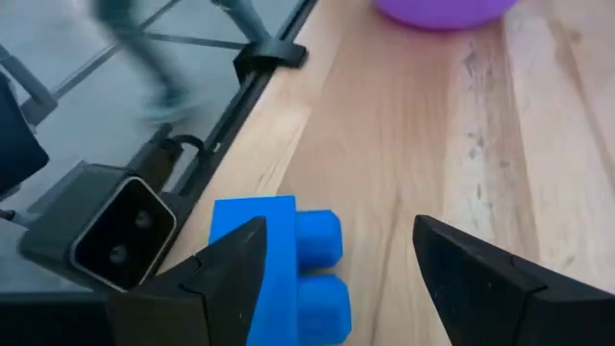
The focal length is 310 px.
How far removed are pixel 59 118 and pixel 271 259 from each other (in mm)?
1904

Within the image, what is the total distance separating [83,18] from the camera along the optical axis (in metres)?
2.21

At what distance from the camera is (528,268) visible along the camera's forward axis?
66 millimetres

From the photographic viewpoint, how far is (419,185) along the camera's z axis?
18.2cm

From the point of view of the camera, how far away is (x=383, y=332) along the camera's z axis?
136 mm

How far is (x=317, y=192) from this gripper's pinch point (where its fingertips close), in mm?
75

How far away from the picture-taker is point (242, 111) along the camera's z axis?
0.757 ft

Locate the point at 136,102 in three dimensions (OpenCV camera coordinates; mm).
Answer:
(-878, -376, 1577)

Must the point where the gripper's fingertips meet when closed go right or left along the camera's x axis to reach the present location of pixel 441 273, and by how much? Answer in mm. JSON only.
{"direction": "right", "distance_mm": 26}

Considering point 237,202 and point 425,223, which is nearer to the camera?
point 425,223

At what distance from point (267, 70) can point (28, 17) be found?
9.974 ft

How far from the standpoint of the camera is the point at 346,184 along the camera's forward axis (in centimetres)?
18.5

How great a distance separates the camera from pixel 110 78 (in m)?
1.73

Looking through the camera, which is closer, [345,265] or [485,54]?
[345,265]

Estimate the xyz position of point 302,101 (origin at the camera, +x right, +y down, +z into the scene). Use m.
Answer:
(-0.005, -0.056, 0.233)

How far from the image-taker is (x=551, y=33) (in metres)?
0.27

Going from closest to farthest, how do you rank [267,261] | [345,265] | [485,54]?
[267,261] < [345,265] < [485,54]

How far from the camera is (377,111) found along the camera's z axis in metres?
0.22

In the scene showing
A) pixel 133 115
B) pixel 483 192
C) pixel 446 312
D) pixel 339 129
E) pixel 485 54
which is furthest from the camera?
pixel 133 115

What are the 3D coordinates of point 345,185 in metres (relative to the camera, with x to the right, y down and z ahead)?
(0.022, 0.006, 0.185)

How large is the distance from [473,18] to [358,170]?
0.597ft

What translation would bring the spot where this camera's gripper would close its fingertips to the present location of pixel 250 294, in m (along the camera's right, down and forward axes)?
(-0.027, 0.014, -0.024)

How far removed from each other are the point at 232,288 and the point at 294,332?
0.05 metres

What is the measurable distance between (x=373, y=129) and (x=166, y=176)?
0.435 feet

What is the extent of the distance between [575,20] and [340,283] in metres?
0.33

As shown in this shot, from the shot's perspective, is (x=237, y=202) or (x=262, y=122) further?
(x=262, y=122)

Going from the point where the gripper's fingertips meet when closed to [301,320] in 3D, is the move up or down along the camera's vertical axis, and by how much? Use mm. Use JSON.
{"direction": "down", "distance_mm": 35}
